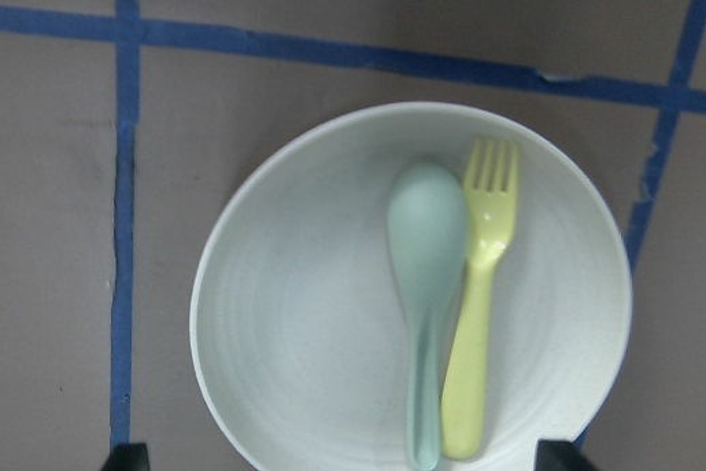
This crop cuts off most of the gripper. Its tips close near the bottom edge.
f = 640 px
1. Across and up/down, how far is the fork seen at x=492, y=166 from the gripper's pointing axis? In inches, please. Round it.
right: 3, up: 3
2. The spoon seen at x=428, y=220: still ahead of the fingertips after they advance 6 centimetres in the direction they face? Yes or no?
Yes
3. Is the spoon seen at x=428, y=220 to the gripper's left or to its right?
right
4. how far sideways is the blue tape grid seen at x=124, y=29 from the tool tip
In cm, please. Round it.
left: 8
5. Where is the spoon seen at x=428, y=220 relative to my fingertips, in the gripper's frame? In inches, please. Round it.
right: 2, up: 2, forward: 5
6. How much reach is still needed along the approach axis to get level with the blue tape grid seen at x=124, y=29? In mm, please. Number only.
129
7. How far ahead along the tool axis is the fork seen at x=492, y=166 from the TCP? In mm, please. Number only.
136
